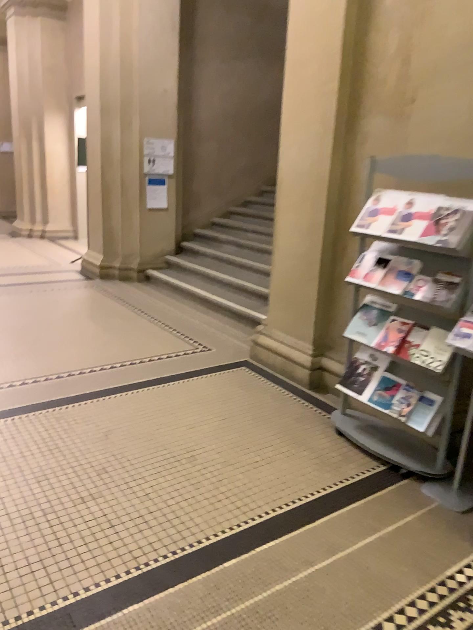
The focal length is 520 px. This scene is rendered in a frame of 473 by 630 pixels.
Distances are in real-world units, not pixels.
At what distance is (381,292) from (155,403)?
1587mm

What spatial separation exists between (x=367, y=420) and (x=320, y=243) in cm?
124

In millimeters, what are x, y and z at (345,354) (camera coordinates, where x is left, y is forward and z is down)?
(-712, 3406, 302)

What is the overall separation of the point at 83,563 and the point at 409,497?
1.51 m

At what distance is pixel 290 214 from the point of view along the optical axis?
3.81 meters

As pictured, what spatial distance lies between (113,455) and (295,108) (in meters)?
2.57

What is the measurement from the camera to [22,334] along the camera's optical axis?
14.6 feet

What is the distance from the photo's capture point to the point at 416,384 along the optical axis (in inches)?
111

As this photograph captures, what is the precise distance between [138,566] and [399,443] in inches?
62.3

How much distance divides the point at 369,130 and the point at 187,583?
2704 millimetres

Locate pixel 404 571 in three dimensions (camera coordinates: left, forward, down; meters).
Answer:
(-0.66, 2.06, 1.03)

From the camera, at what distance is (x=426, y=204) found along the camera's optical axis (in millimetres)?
2590

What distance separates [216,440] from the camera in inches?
117

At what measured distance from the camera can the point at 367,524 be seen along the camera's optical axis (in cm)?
232

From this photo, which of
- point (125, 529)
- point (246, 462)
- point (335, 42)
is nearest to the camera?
point (125, 529)

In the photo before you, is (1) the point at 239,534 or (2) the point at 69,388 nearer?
(1) the point at 239,534

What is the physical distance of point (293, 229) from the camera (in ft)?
12.5

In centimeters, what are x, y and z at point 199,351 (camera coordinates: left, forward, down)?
(30, 433, 36)

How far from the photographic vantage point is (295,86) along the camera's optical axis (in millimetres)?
3611

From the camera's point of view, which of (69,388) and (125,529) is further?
(69,388)

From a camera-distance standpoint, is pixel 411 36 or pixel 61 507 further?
pixel 411 36

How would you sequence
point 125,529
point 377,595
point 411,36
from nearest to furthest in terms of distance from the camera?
point 377,595 < point 125,529 < point 411,36

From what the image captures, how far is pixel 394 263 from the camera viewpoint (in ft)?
9.36
